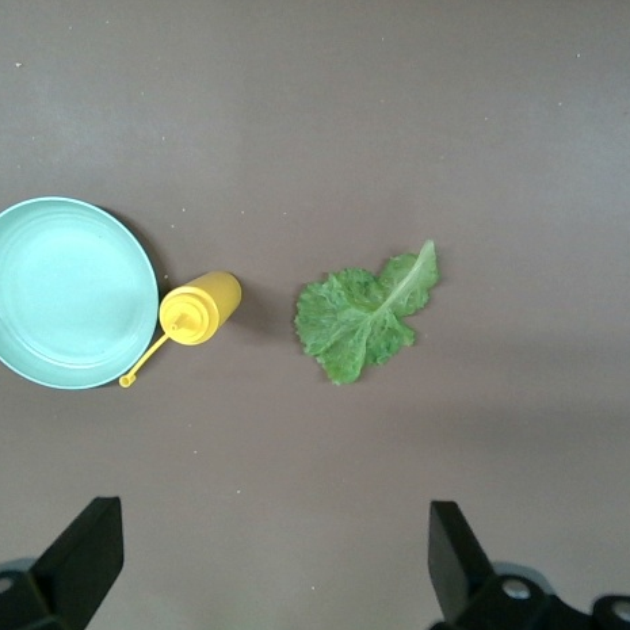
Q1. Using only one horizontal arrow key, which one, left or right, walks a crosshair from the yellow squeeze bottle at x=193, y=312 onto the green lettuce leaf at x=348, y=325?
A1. Right

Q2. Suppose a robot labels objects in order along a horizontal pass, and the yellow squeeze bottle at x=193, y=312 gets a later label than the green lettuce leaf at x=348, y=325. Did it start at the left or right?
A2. Right

